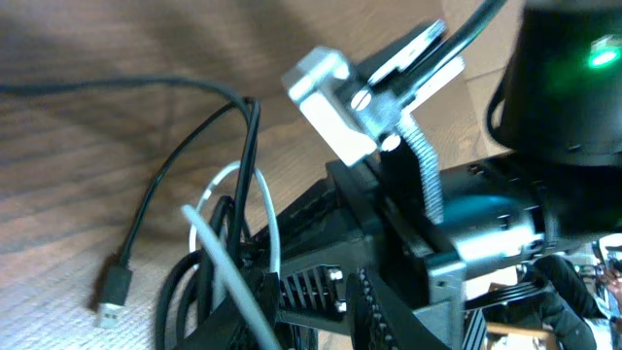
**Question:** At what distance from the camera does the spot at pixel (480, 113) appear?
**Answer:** 0.742 meters

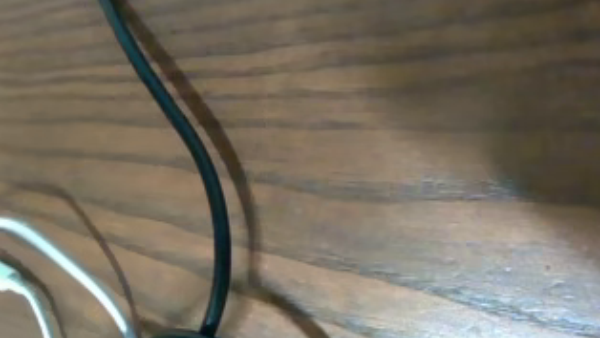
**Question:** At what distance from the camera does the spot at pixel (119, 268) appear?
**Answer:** 0.200 meters

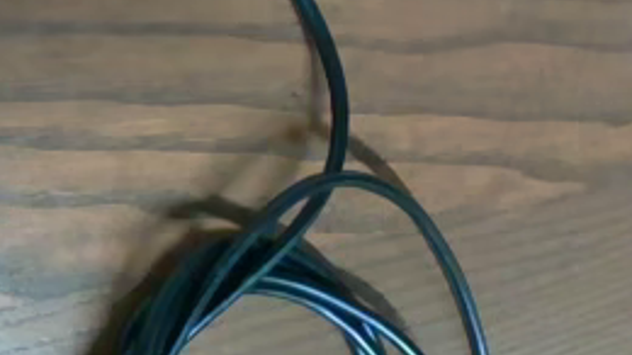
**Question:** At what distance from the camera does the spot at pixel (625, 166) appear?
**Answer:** 0.306 meters

